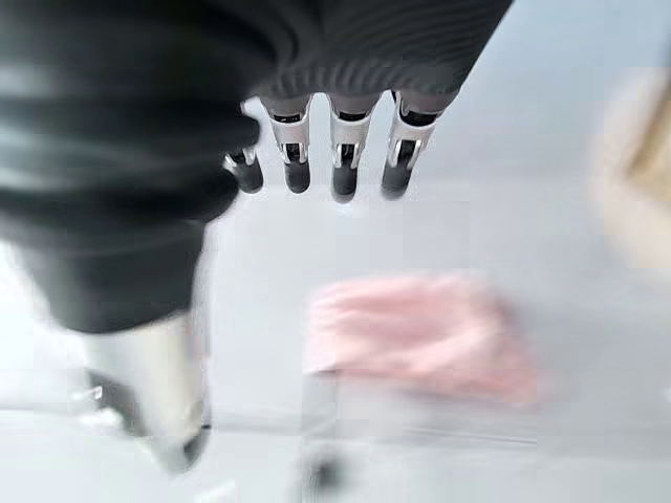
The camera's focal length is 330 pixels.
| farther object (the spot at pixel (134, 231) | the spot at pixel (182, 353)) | The spot at pixel (182, 353). |
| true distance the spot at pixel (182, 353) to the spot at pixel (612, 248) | 1038 millimeters. |
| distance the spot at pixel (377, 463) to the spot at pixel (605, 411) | 368 millimeters. |
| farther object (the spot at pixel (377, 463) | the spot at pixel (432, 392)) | The spot at pixel (432, 392). |
